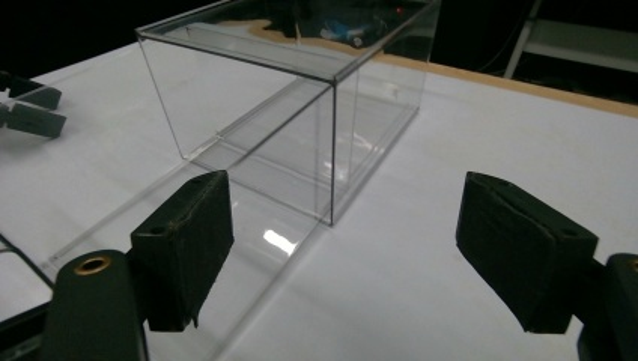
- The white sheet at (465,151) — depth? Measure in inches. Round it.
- 12 in.
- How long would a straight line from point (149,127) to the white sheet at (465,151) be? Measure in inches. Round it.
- 12 in.
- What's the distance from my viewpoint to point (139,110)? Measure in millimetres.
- 368 mm.
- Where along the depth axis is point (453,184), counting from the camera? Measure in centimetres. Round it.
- 27 cm.
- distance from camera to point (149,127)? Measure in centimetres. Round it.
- 34 cm.
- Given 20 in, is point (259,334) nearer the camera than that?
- Yes.
